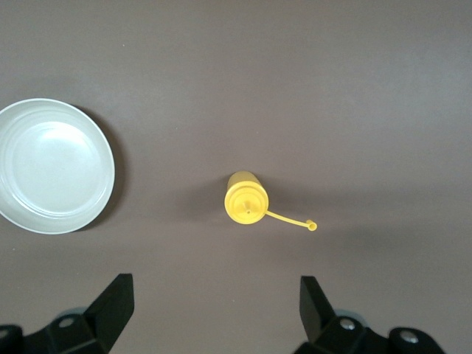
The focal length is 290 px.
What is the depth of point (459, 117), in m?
0.434
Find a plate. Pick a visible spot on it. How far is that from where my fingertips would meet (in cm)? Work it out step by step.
Where the fingertips would meet: at (219, 282), depth ≈ 16.4 cm
Plate: at (57, 166), depth ≈ 43.2 cm
Ahead = object depth - fingertip depth = 43.2 - 16.4 = 26.8 cm
Right of the fingertips ≈ -26.4 cm
Down from the fingertips ≈ -7.8 cm
Straight-line distance = sqrt(ahead^2 + right^2 + down^2) = sqrt(26.8^2 + (-26.4)^2 + (-7.8)^2) = 38.4 cm
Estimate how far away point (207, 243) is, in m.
0.456
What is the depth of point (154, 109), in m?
0.428
